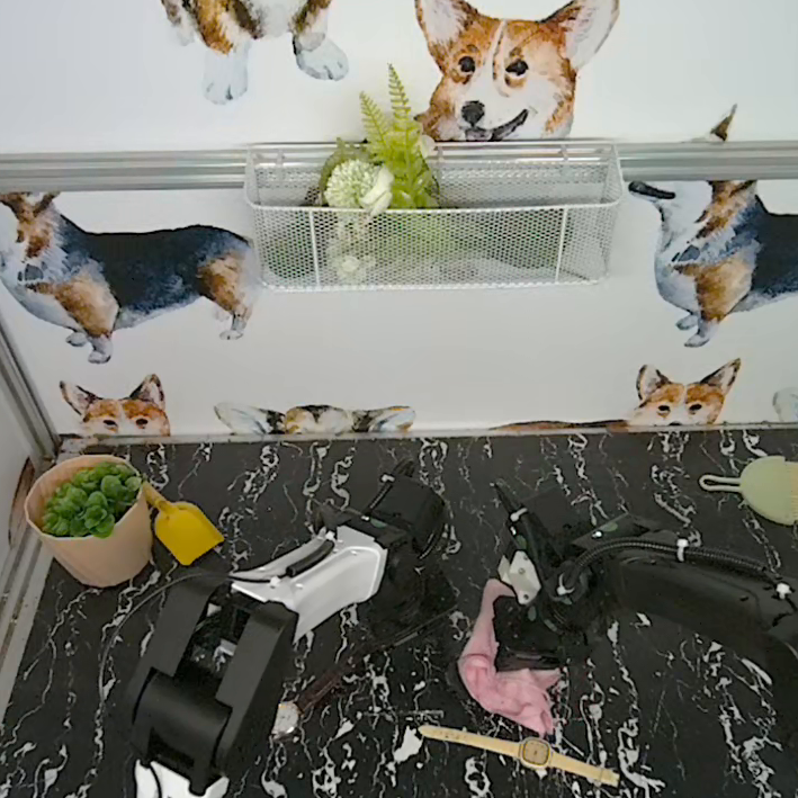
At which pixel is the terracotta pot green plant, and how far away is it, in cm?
(93, 514), 96.6 cm
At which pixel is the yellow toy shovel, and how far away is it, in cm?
(188, 536), 111.8 cm
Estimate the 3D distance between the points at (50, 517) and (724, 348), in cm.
91.4
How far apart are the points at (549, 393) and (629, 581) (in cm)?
59.1
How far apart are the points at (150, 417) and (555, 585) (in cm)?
75.2
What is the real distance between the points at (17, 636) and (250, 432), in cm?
43.2
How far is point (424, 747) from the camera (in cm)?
93.5
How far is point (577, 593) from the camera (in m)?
0.74
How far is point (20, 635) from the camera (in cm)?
105.5
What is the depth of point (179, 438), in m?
1.27
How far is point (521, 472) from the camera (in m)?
1.21
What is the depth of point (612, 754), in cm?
92.6
